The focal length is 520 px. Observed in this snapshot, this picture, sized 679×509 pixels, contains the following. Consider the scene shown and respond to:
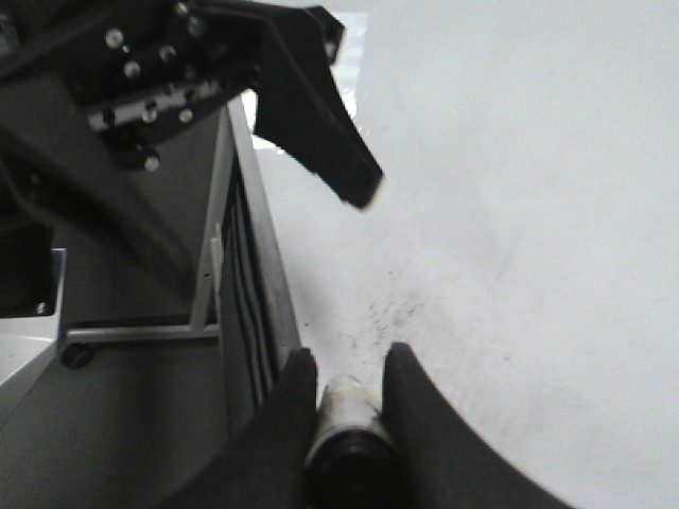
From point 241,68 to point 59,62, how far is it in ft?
0.21

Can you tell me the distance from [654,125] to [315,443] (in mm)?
319

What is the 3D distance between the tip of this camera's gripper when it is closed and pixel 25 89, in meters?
0.12

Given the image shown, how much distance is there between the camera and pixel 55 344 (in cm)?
45.1

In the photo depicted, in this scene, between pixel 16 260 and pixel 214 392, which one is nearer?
pixel 16 260

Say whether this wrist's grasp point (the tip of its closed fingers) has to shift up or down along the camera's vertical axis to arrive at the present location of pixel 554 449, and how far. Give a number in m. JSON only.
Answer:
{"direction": "down", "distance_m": 0.068}

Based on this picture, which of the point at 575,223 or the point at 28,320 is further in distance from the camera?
the point at 28,320

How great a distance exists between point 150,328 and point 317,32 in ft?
4.21

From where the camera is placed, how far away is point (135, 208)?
0.15m

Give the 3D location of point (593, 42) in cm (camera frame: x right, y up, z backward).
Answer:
(17.8, 14.3, -37.2)

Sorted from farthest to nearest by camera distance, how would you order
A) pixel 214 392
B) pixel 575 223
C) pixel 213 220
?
pixel 214 392, pixel 213 220, pixel 575 223

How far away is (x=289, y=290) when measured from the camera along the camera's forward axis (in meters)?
0.41

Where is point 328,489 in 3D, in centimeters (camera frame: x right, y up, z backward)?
(-0.2, -3.6, -7.6)

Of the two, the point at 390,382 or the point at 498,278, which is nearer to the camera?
the point at 390,382

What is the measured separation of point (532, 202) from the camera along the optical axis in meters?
0.34

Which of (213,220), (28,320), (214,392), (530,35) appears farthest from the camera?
(214,392)

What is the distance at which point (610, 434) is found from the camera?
0.24 meters

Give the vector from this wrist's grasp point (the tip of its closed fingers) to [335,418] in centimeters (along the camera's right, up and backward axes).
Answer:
(-0.2, 0.3, 3.0)

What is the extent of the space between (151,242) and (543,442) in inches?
8.40

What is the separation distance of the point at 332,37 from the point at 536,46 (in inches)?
10.02

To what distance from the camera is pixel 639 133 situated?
0.32 meters

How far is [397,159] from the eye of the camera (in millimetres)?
427

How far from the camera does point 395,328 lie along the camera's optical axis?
34.2 cm

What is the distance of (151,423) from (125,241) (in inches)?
47.32

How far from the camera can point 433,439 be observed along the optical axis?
0.246 feet

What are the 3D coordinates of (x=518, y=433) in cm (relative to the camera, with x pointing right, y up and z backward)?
(8.9, -9.7, -26.7)

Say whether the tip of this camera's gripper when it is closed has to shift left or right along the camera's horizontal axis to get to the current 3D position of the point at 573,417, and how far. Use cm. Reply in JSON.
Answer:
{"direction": "right", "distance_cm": 11.2}
